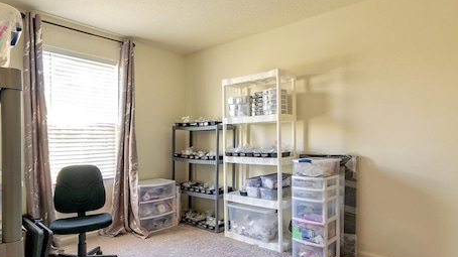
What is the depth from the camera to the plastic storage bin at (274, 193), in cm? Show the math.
Opposite edges: (259, 193), (291, 193)
Actual size across the view ~ 33.2 cm
Size in pixels = 291 - 259 = 32 px
Focal length ~ 290 px
Distance from the camera = focal length * actual size / size in pixels = 290 * 33.2 / 32 = 300.9 cm
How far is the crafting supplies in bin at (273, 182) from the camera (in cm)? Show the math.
Opposite edges: (260, 181), (290, 181)
Actual size across the view ~ 32.4 cm
Size in pixels = 290 - 260 = 30 px
Distance from the camera = focal length * actual size / size in pixels = 290 * 32.4 / 30 = 313.2 cm
